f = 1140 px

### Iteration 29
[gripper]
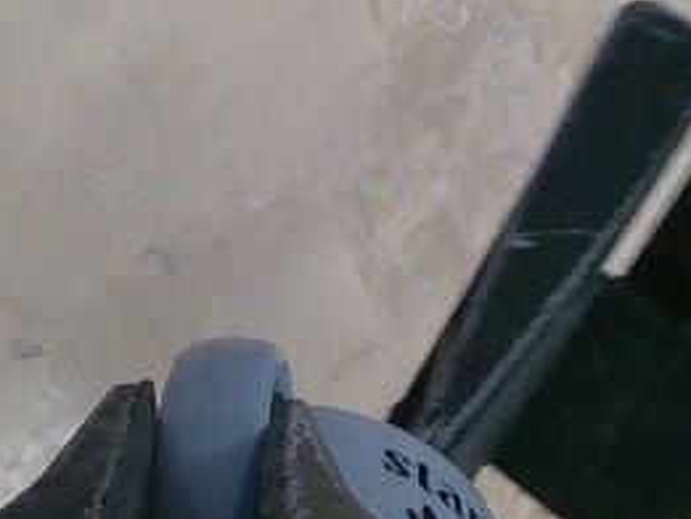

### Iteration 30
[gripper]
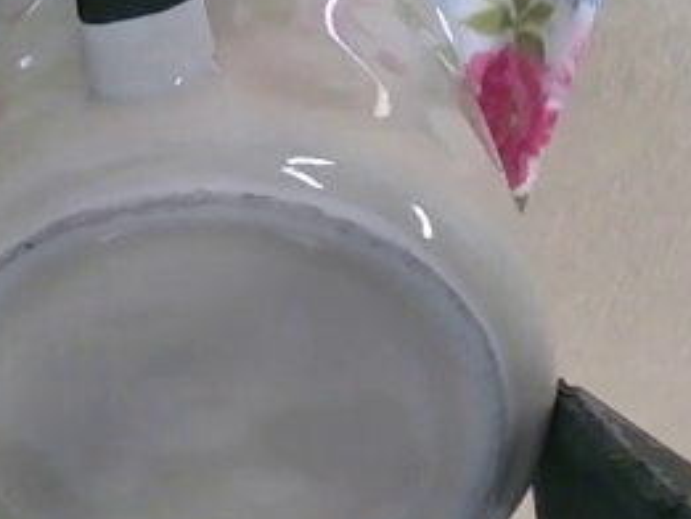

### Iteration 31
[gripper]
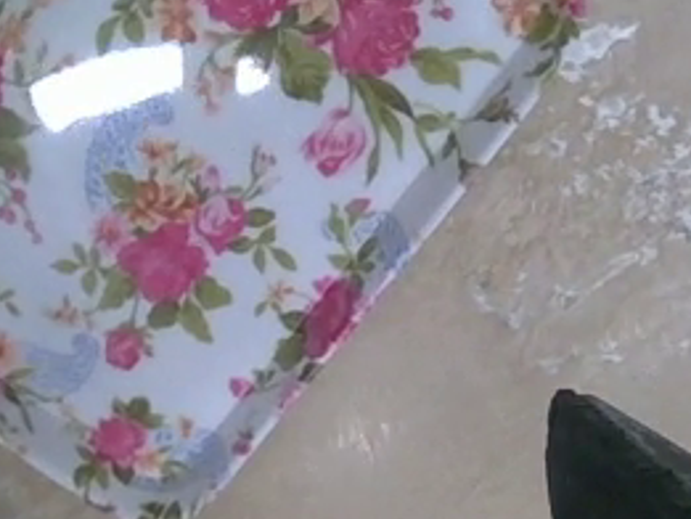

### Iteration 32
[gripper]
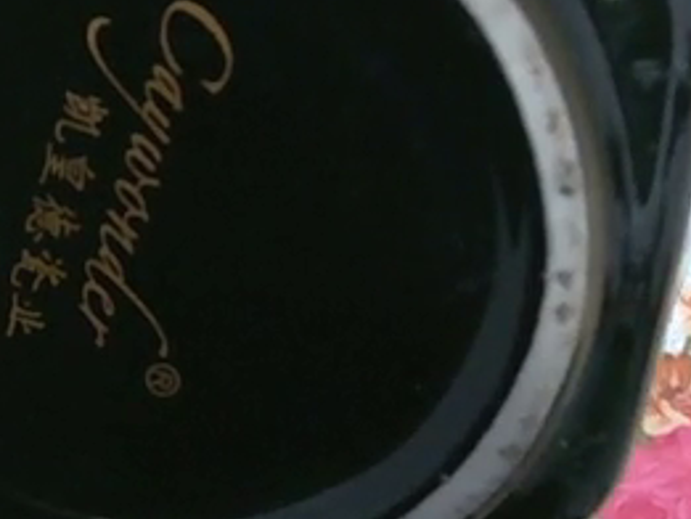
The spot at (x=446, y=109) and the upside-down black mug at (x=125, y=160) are 0.02 m apart.
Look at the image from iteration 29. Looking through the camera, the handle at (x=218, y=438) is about 0.13 m away.
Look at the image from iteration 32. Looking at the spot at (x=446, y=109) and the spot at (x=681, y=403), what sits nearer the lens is the spot at (x=446, y=109).
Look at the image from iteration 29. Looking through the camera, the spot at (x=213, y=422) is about 0.13 m away.
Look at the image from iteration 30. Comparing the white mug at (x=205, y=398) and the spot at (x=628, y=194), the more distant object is the spot at (x=628, y=194).
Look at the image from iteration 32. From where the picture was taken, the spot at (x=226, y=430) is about 0.08 m away.
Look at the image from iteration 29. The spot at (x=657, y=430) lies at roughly 0.22 m from the camera.
